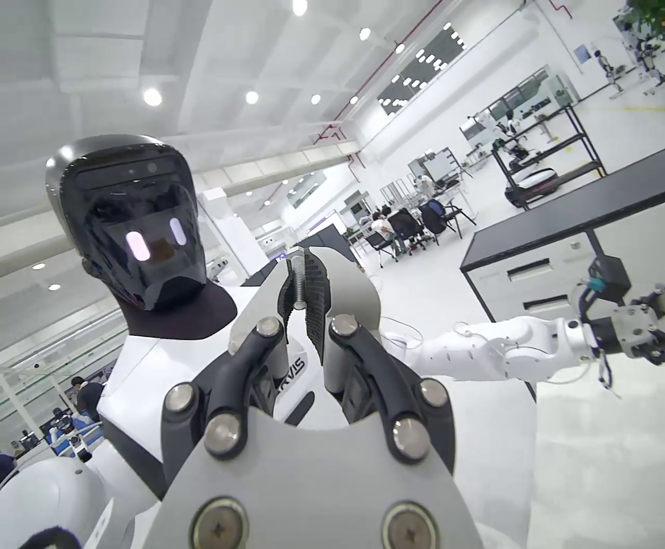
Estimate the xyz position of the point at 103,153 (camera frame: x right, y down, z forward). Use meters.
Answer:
(-0.229, -0.122, 0.257)

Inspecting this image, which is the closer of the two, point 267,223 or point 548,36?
point 548,36

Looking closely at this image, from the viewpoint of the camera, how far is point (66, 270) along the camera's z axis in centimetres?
427.5

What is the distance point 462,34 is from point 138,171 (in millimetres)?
6593

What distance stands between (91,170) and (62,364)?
6.426 metres

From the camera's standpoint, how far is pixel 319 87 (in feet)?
15.846

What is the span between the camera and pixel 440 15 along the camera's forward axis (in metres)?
4.201

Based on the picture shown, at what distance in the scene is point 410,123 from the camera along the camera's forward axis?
559.9 centimetres

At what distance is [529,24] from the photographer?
359.4 cm

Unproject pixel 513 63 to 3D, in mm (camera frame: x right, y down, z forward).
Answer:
(3482, -3625, 3979)

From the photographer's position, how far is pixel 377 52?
15.495ft

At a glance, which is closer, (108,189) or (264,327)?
(264,327)

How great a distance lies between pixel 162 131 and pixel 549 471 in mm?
5225

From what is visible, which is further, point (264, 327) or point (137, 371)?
point (137, 371)

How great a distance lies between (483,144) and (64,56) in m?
6.301

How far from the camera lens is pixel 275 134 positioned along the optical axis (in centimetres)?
543.8

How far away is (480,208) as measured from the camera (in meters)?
4.116

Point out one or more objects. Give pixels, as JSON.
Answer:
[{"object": "bolt", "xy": [297, 273]}]
